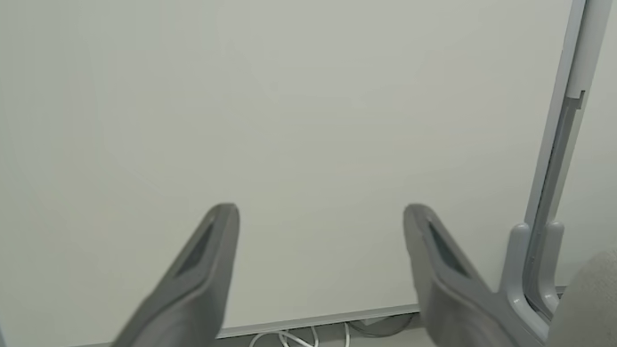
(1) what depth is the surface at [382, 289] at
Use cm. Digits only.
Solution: 82.4
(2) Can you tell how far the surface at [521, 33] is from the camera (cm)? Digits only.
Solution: 69.3
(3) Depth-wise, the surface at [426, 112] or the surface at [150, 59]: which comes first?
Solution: surface at [150, 59]
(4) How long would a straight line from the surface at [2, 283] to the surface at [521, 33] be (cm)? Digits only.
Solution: 91.7
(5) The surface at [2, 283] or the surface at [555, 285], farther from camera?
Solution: surface at [555, 285]
